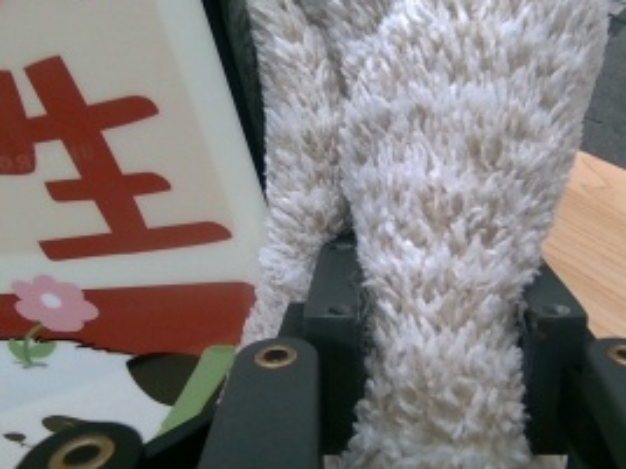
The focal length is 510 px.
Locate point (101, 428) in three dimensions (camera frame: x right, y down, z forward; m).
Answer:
(-0.025, 0.024, 0.064)

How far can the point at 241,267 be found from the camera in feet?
0.314

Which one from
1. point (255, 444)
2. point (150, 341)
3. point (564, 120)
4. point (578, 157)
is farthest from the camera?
point (578, 157)

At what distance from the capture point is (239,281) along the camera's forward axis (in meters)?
0.098

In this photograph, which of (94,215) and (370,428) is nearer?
(370,428)

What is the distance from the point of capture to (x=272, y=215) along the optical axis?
94 millimetres

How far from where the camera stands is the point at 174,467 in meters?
0.068

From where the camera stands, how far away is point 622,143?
1.087 metres

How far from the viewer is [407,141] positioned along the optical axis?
82 millimetres

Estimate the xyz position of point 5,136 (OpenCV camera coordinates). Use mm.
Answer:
(-59, -19, 108)

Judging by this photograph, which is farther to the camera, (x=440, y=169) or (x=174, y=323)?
(x=174, y=323)

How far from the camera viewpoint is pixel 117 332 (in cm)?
14.0

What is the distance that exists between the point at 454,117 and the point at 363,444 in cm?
5.3

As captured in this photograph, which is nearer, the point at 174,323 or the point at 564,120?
the point at 564,120

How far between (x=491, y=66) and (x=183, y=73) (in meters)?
0.053

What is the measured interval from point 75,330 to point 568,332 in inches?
4.82

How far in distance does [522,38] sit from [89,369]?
14.0 cm

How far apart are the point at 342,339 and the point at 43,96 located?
72 mm

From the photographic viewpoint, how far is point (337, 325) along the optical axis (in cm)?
7.6

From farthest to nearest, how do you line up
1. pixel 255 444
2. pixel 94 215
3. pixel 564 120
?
pixel 94 215 → pixel 564 120 → pixel 255 444

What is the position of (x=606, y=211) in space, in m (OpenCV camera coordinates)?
(0.182, -0.015, 0.294)

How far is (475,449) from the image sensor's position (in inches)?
2.90
